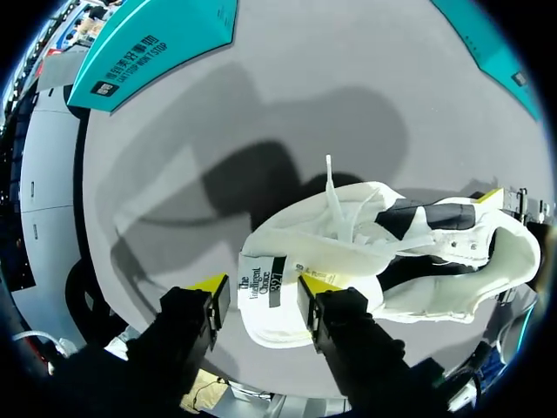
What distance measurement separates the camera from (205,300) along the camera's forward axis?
7.7cm

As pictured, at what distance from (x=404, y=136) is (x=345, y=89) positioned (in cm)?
7.7

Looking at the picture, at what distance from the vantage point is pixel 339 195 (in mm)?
156

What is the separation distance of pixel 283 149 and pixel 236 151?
0.053 metres

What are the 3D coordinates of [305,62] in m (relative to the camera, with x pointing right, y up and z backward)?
(0.037, 0.166, -0.159)

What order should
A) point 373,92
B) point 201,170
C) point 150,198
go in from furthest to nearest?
point 150,198 → point 201,170 → point 373,92

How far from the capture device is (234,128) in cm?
19.1

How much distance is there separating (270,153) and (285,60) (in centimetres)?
12.0

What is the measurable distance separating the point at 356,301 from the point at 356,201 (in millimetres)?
99

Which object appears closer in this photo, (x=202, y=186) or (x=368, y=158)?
(x=368, y=158)

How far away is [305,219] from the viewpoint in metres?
0.152

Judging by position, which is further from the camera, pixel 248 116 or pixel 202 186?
pixel 202 186

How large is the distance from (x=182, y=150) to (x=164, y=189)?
2.47 inches

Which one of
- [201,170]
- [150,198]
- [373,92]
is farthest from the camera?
[150,198]

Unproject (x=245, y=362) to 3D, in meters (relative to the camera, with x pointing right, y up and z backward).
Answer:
(-0.046, -0.266, -0.233)

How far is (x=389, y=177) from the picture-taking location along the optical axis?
152 millimetres

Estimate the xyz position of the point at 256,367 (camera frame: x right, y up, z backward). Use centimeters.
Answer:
(-2.8, -27.2, -22.8)

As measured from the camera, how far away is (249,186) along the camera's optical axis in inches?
7.63

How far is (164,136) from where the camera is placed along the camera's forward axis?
0.223 metres

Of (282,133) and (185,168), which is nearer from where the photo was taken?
(282,133)

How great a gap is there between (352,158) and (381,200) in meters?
0.048

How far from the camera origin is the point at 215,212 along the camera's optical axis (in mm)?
209

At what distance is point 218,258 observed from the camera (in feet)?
0.711
